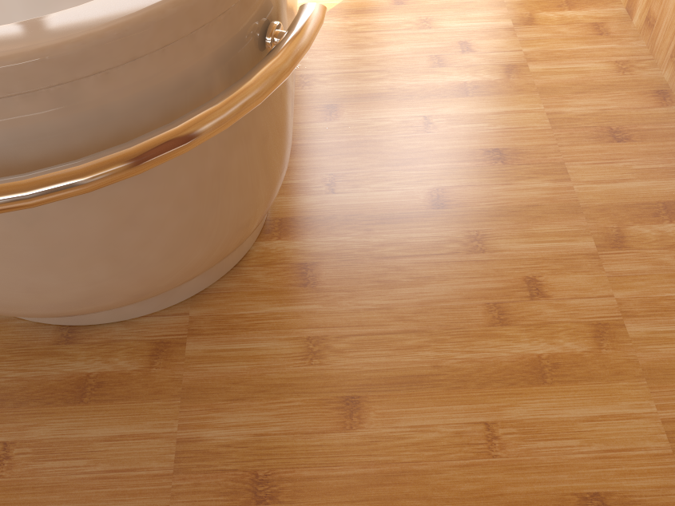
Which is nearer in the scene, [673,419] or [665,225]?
[673,419]

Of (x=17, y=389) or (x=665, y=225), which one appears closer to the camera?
(x=17, y=389)

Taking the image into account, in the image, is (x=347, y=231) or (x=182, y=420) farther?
(x=347, y=231)

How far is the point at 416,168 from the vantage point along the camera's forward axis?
1.65 meters

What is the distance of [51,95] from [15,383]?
2.27ft

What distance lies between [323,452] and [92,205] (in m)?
0.56

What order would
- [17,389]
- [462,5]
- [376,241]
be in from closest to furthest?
[17,389]
[376,241]
[462,5]

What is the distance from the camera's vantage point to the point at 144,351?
1.32m

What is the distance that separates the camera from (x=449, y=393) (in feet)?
4.15

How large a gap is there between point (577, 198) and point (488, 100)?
1.24 ft

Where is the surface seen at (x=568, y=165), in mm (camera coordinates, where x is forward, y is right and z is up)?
(1647, 529, 200)

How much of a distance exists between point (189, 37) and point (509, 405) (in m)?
0.81

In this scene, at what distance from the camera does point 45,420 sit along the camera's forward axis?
4.04ft

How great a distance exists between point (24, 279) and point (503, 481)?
82 centimetres

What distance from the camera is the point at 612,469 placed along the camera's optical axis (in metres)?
1.17

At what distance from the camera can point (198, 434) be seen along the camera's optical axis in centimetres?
121

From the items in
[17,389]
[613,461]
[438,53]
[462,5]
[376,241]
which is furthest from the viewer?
[462,5]

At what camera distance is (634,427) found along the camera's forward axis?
122cm

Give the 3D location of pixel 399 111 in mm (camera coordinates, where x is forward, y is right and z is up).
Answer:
(1781, 153, 354)

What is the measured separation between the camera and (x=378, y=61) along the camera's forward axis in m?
1.92

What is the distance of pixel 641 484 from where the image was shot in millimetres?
1156

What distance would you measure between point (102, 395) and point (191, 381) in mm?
160

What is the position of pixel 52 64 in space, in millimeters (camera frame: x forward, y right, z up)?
(773, -314, 208)
